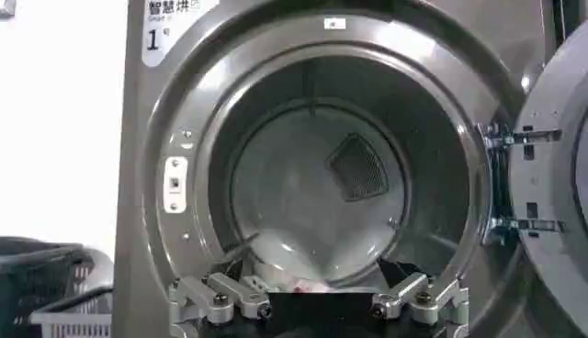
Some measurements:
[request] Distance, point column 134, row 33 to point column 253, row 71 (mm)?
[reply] Around 78 mm.
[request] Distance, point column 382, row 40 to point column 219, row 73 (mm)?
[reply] Around 101 mm.
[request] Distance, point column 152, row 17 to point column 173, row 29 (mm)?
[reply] Around 15 mm.
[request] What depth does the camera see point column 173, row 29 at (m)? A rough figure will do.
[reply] Around 0.19 m.
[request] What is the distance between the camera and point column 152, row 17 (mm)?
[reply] Around 189 mm.
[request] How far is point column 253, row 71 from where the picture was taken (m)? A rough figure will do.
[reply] Around 0.19 m.
